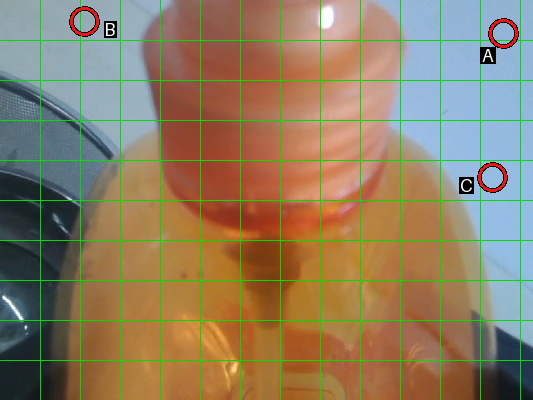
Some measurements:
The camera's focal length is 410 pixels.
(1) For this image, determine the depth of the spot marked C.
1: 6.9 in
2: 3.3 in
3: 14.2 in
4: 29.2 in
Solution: 3
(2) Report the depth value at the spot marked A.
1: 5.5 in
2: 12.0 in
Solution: 2
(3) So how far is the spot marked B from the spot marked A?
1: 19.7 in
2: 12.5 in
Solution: 2
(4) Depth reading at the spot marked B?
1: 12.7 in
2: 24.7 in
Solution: 1
